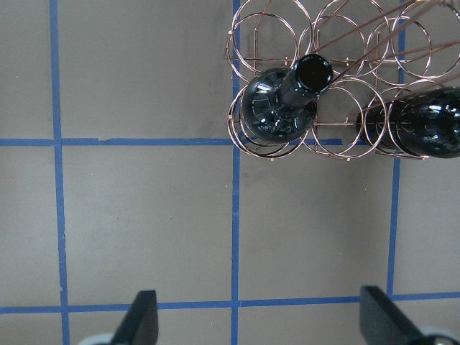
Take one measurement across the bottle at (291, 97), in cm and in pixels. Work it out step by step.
Real span ≈ 6.5 cm
Endpoints: (251, 80), (315, 108)
Apparent span = √((315 - 251)² + (108 - 80)²) = 70 px
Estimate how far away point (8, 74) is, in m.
0.436
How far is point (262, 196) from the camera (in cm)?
47.7
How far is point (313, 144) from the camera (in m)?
0.474
